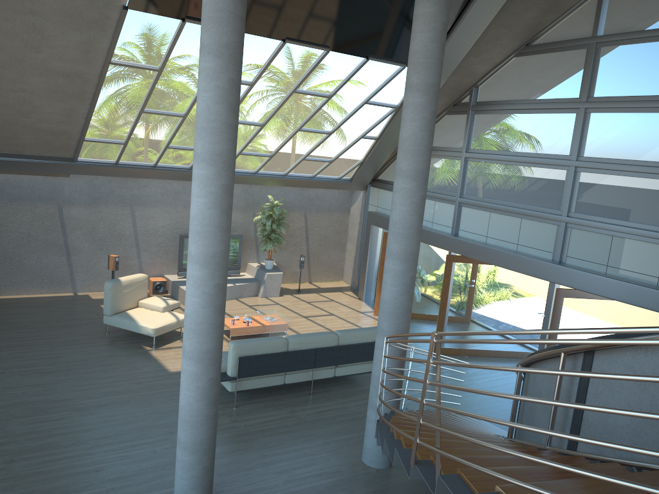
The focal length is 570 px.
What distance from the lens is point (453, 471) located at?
10.3 feet

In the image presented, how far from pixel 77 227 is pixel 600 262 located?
10.4 m

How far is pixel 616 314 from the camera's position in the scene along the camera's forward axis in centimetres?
889

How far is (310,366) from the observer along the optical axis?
858 cm

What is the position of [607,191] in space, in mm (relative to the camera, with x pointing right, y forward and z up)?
(4152, 8513, 830)

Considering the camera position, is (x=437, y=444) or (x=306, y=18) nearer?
(x=437, y=444)

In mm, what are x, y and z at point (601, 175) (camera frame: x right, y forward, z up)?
(4097, 8600, 1072)

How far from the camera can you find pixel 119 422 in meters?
7.30

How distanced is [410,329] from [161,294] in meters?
5.80

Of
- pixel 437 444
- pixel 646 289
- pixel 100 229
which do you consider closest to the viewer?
pixel 437 444

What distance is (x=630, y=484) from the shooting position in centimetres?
180

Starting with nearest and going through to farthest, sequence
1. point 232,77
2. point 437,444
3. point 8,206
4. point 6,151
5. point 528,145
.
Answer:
point 437,444, point 232,77, point 528,145, point 6,151, point 8,206

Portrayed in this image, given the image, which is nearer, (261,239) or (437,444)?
(437,444)

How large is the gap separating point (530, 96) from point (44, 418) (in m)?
8.83

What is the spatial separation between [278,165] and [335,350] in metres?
5.56

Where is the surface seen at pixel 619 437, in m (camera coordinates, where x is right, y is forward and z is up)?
(1.75, 3.45, -1.15)

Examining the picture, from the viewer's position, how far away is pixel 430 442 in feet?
13.0

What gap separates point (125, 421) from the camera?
734 centimetres

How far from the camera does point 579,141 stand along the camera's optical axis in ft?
29.0

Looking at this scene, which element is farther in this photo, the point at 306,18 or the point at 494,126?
the point at 494,126

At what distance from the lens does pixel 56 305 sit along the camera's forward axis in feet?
38.6

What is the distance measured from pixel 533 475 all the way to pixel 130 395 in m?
6.49

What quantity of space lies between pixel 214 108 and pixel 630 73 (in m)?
6.37
